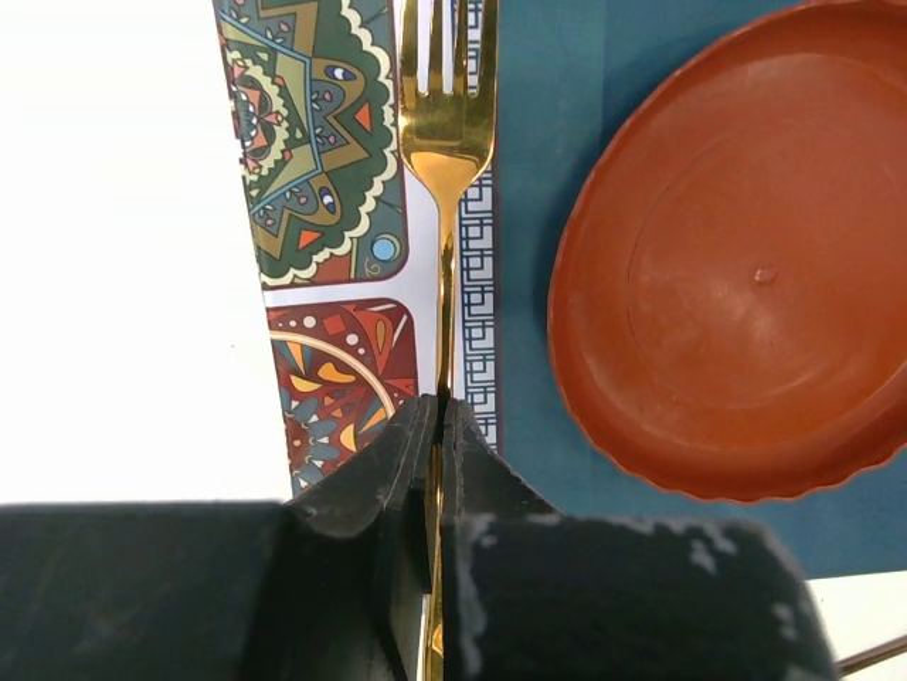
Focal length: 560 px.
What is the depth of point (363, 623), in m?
0.058
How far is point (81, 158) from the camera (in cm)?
17.9
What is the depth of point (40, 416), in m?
0.209
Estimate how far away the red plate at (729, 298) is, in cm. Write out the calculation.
Actual size ≈ 16.8 cm
Edge pixels: (727, 37), (727, 497)
Apparent size = 497 - 37 = 460 px
Depth = focal length × actual size / apparent size = 560 × 16.8 / 460 = 20.5 cm
